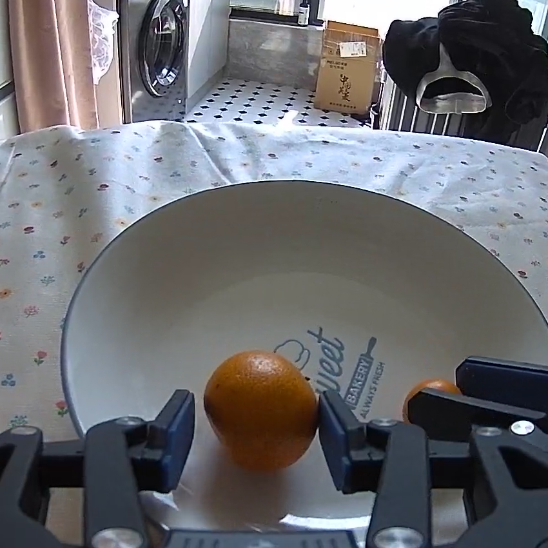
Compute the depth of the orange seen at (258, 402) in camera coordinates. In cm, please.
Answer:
Its depth is about 13.7 centimeters.
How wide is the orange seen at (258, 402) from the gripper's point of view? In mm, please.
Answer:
The orange seen at (258, 402): about 33 millimeters.
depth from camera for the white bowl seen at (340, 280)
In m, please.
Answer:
Estimated at 0.244 meters.
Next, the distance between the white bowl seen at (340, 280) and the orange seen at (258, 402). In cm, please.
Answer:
I'd say 12.1 centimeters.
